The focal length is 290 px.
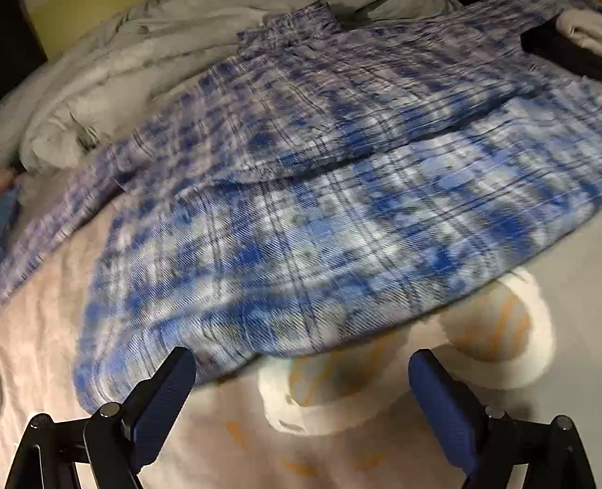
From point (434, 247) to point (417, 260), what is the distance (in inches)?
0.44

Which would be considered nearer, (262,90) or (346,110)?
(346,110)

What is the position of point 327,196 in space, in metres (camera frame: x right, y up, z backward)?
(0.016, 0.030, -0.174)

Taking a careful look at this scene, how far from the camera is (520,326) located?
0.098 metres

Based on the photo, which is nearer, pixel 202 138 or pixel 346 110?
pixel 346 110

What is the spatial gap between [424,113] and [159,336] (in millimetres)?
242

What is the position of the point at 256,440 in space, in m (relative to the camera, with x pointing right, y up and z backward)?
(-0.019, -0.082, -0.099)

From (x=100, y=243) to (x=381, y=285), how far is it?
10.27 inches

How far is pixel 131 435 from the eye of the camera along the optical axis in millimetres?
55

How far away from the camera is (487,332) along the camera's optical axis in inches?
4.07

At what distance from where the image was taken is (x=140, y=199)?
255 millimetres

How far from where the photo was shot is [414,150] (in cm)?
17.9

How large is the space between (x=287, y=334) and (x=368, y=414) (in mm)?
51

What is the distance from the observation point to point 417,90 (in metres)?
0.230

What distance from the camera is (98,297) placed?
7.17 inches

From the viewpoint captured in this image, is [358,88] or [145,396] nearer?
[145,396]

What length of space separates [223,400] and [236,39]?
604 millimetres

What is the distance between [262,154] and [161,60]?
43.6 centimetres

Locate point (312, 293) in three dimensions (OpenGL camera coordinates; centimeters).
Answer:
(0.6, -2.3, -13.5)

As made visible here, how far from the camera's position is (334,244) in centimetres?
15.1

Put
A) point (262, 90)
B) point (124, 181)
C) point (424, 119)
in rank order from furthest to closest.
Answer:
point (262, 90), point (124, 181), point (424, 119)

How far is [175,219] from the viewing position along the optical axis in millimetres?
207

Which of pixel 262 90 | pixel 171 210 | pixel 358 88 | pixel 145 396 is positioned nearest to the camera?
pixel 145 396
